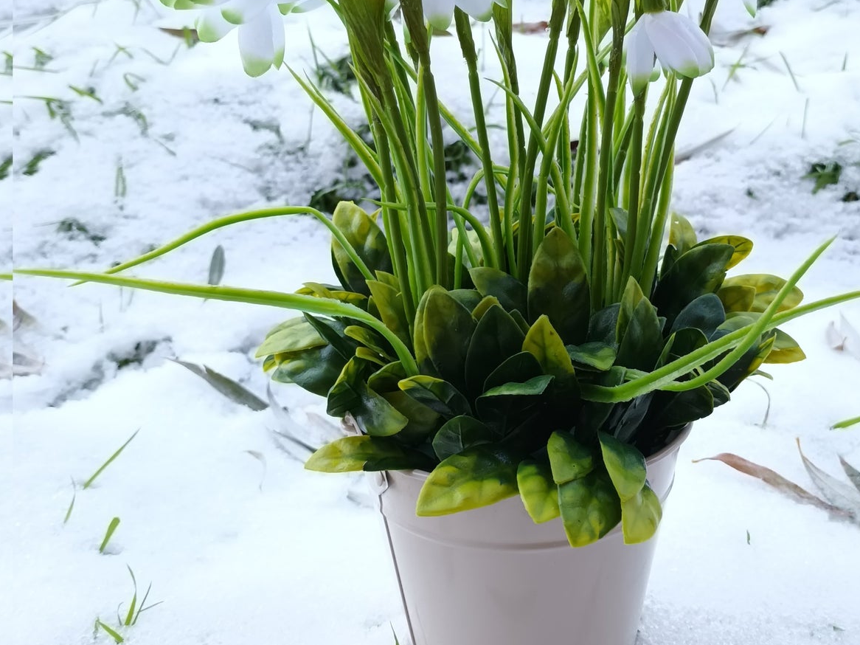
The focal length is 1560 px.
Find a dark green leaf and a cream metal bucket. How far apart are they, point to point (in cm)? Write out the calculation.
Dark green leaf: at (560, 287), depth ≈ 62.9 cm
Cream metal bucket: at (518, 610), depth ≈ 66.8 cm
Offset in the image plane ≈ 14.0 cm
Depth offset = 66.8 - 62.9 = 3.9 cm
Total distance = √(offset in the image plane² + depth offset²) = √(14.0² + 3.9²) = 14.5 cm
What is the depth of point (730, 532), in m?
0.837
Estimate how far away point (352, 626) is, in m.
0.776
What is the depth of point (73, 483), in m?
0.864
